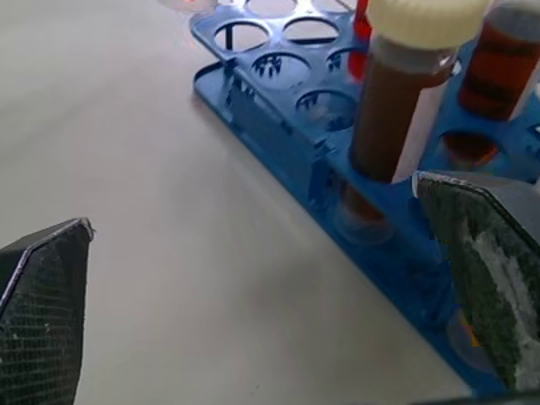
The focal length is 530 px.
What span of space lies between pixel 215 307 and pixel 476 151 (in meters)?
0.128

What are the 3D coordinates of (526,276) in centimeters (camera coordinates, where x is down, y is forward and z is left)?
(1.0, 7.3, -3.3)

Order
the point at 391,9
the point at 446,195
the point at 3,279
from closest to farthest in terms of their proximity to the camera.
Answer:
the point at 3,279
the point at 446,195
the point at 391,9

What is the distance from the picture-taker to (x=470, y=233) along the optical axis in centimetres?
8.9

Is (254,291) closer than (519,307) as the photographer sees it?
No

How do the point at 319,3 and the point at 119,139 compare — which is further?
the point at 319,3

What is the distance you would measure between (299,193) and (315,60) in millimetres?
66

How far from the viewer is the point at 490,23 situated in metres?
0.214

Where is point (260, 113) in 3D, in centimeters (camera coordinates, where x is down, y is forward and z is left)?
(-4.3, 25.7, 0.5)

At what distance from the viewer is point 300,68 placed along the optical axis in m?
0.260

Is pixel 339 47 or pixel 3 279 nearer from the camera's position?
pixel 3 279

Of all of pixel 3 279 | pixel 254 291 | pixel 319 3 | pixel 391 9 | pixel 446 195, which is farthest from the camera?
pixel 319 3

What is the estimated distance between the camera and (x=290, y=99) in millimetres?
244

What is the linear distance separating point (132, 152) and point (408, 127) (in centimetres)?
14.2

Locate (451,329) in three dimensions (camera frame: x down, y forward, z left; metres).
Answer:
(0.049, 0.214, -0.070)

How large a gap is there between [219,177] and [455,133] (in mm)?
109

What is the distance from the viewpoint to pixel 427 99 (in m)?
0.180

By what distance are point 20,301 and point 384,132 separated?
149mm

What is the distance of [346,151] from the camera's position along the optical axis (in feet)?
0.734

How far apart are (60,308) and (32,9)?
12.56 inches

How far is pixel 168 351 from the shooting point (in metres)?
0.204

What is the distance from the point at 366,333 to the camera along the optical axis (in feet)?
0.727

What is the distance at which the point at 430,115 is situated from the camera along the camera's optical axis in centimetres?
18.8
